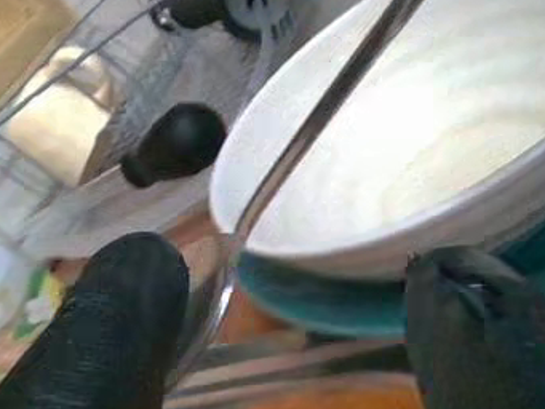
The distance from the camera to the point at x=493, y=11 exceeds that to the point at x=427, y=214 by 101 mm.
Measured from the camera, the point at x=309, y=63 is 302 mm away.
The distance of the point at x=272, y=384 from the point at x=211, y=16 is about 442 mm.
